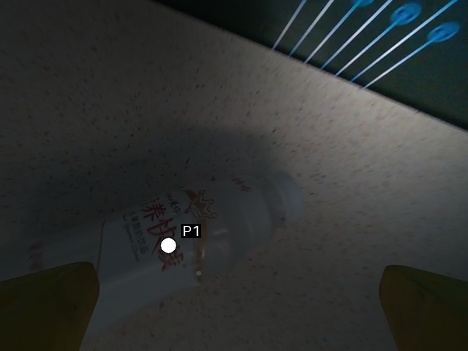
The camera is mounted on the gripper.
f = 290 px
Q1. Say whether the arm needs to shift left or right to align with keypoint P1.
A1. That's left.

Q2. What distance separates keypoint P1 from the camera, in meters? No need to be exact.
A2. 0.16 meters from the camera.

